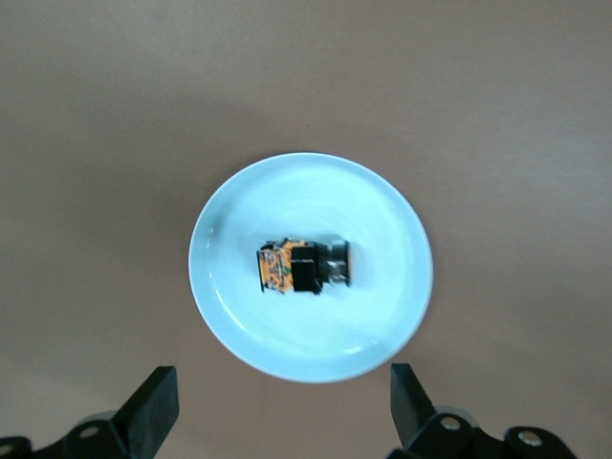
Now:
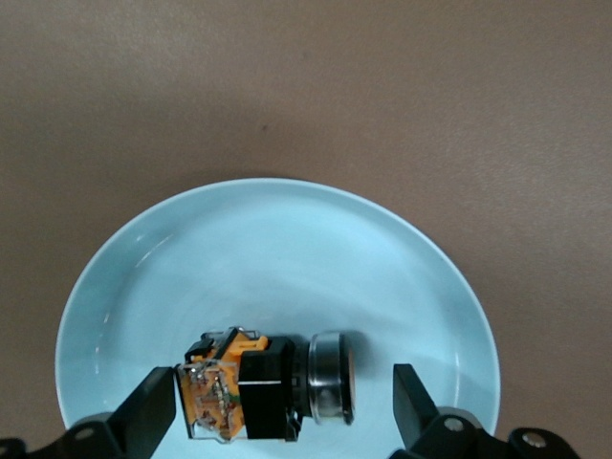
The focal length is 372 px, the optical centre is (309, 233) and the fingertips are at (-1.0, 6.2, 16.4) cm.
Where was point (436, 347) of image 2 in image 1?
[398, 254]
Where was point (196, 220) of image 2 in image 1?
[265, 177]
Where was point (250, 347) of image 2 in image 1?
[296, 244]
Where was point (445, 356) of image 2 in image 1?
[403, 259]
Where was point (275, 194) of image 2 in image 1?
[311, 162]
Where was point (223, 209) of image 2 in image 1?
[280, 171]
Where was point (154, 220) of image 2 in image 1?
[244, 175]
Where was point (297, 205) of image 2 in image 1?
[324, 168]
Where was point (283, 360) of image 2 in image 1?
[314, 250]
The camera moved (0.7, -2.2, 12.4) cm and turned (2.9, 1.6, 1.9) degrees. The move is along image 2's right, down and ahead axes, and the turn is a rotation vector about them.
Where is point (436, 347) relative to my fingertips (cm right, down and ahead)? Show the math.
Match in image 1: (398, 254)
Lens distortion: small
Corrected for the turn = (398, 254) rotated by (-2.9, -1.6, -1.9) degrees = (388, 270)
Shift in y = 270 - 347 = -77 px
Pixels from centre = 270 - 233 = 37 px
Depth = (focal length * move down - pixels from centre * move ahead) / shift = (372 * (-2.2) - 37 * 12.4) / (-77) = (-818.4 - 458.8) / (-77) = -1277.2 / (-77) = 16.6 cm
Right of the camera = (x - centre x) * depth / focal length = (436 - 309) * 16.6 / 372 = 5.7 cm
Down from the camera = (y - centre y) * depth / focal length = (347 - 233) * 16.6 / 372 = 5.1 cm
Offset = (right, down, depth) - fingertips = (5.7, 5.1, 16.6) - (-1.0, 6.2, 16.4) = (6.7, -1.1, 0.2) cm
Between the fingers? no
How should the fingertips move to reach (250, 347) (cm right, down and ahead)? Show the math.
Match in image 1: (296, 244)
Lens distortion: small
Corrected for the turn = (296, 244) rotated by (-2.9, -1.6, -1.9) degrees = (286, 264)
Shift in y = 264 - 347 = -83 px
Pixels from centre = 264 - 233 = 31 px
Depth = (focal length * move down - pixels from centre * move ahead) / shift = (372 * (-2.2) - 31 * 12.4) / (-83) = (-818.4 - 384.4) / (-83) = -1202.8 / (-83) = 14.5 cm
Right of the camera = (x - centre x) * depth / focal length = (250 - 309) * 14.5 / 372 = -2.3 cm
Down from the camera = (y - centre y) * depth / focal length = (347 - 233) * 14.5 / 372 = 4.4 cm
Offset = (right, down, depth) - fingertips = (-2.3, 4.4, 14.5) - (-1.0, 6.2, 16.4) = (-1.3, -1.8, -1.9) cm
Between the fingers? no
